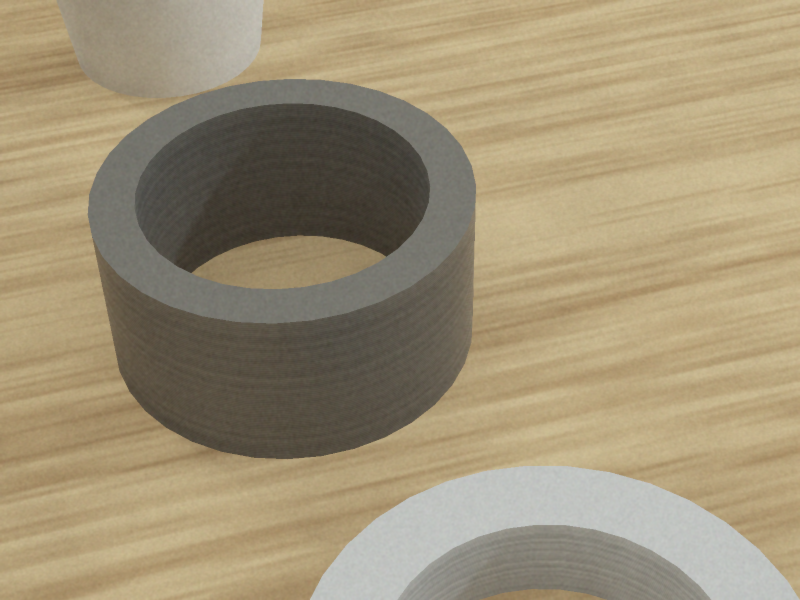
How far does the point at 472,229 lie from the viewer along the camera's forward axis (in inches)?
14.93

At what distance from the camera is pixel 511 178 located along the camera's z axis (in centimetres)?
46.3

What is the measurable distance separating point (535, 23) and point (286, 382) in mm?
217

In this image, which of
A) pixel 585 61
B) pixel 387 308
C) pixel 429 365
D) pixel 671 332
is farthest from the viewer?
pixel 585 61

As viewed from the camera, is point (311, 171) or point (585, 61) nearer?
point (311, 171)

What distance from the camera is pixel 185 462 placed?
38.0cm

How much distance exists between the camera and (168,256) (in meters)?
0.418

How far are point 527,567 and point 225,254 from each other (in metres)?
0.146

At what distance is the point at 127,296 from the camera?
0.363 m

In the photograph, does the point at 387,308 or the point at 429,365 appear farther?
the point at 429,365

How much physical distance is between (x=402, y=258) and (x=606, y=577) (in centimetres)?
9.0

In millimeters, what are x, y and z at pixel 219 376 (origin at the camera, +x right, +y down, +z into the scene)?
(-44, 19, 362)

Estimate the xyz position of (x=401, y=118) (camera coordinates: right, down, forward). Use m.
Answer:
(0.000, -0.049, 0.406)

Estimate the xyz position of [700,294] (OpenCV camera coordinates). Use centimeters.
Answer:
(8.5, -0.2, 42.3)

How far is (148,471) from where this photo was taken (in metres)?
0.378

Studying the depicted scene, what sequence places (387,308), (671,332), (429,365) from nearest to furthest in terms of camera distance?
1. (387,308)
2. (429,365)
3. (671,332)

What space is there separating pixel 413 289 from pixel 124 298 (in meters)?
0.071

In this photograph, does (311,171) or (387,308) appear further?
(311,171)

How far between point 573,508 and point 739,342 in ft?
0.318

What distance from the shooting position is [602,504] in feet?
1.106

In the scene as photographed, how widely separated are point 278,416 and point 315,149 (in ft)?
0.292

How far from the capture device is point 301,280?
1.410 feet

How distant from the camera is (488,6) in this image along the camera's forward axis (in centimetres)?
53.6
